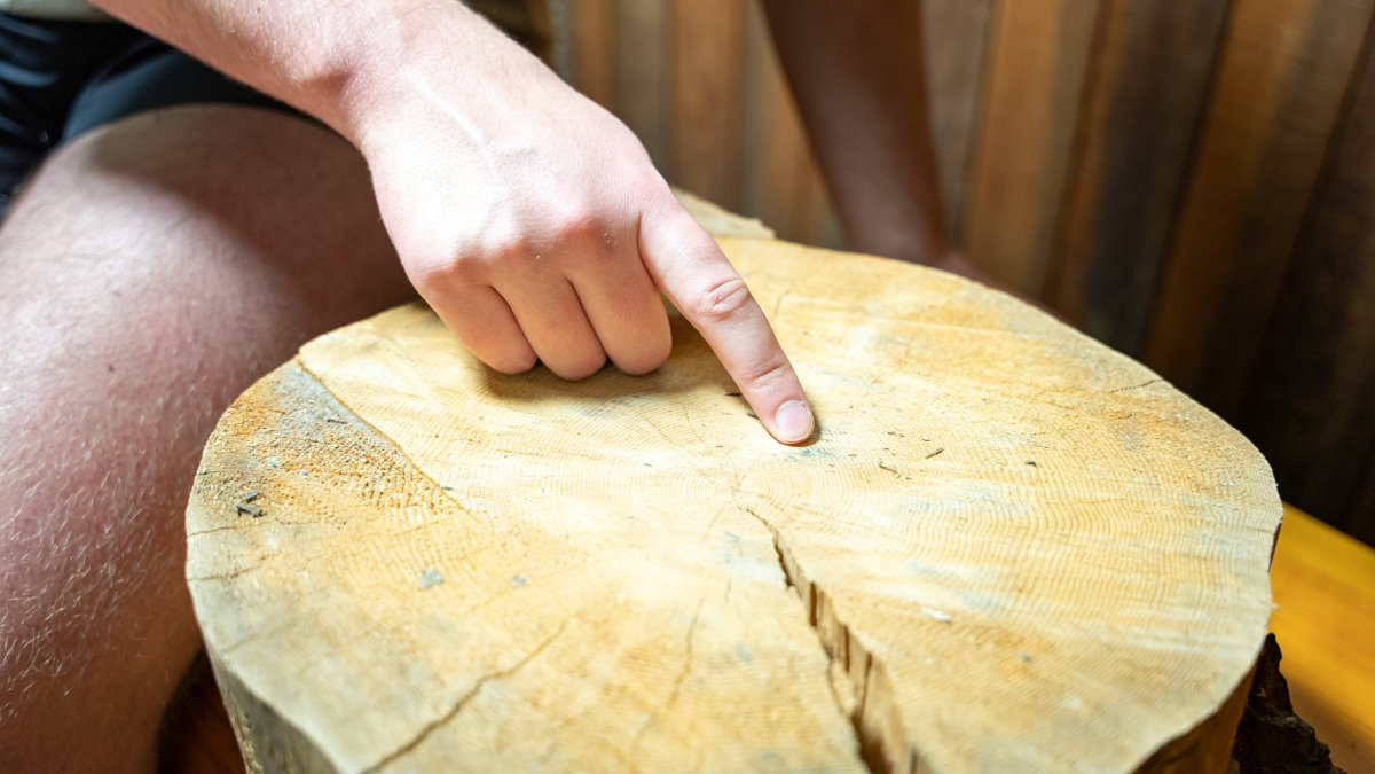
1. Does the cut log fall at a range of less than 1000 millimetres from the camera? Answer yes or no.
yes
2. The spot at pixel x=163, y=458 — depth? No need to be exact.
approximately 639 millimetres
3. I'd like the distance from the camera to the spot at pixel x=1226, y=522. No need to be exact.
approximately 505 millimetres
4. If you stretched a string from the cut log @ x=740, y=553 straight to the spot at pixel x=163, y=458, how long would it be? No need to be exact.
approximately 324 millimetres
